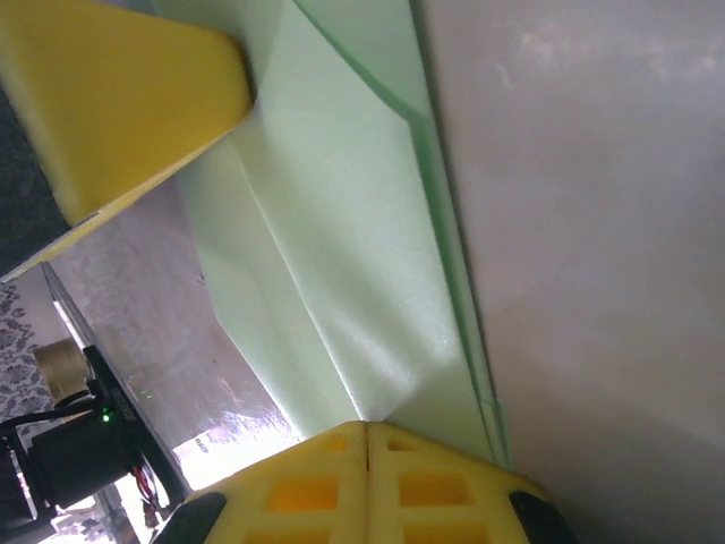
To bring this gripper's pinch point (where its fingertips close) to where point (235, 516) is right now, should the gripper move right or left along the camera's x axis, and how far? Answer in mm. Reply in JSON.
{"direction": "left", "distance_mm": 18}

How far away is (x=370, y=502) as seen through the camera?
0.061 meters

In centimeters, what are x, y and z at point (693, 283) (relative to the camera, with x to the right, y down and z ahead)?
(3.2, 0.1, 4.3)

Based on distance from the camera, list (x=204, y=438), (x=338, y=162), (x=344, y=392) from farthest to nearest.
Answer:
(x=204, y=438) → (x=344, y=392) → (x=338, y=162)

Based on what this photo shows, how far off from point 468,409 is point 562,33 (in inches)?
2.12

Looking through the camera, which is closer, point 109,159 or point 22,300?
point 109,159

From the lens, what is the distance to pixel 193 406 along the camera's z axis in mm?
209

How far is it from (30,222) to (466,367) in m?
0.072

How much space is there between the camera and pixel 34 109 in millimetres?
63

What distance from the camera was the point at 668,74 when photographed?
0.129 ft

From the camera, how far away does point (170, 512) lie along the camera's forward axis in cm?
32.4

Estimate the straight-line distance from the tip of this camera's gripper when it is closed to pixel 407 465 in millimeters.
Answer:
23

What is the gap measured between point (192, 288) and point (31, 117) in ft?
0.315

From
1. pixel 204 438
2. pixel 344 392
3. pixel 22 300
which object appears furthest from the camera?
pixel 22 300

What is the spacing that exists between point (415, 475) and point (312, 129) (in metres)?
0.061

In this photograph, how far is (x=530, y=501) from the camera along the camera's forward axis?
0.199 feet

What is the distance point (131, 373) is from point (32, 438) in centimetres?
11.0

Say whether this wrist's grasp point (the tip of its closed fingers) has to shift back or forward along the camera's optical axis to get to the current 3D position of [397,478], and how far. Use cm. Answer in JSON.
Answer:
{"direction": "back", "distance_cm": 2.5}

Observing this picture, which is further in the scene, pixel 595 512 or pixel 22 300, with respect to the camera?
pixel 22 300

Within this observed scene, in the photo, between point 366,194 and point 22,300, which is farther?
point 22,300

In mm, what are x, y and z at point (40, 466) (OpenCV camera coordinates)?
(-238, 140, 325)

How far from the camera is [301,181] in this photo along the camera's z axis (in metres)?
0.086

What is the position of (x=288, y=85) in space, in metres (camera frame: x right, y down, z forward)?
(-0.013, -0.034, 0.080)

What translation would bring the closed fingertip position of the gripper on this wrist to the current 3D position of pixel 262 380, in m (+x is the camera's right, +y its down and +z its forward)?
(-0.031, -0.004, 0.040)

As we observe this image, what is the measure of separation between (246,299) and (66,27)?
2.90 inches

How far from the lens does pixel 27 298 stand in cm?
56.8

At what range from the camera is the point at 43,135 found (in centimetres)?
6.4
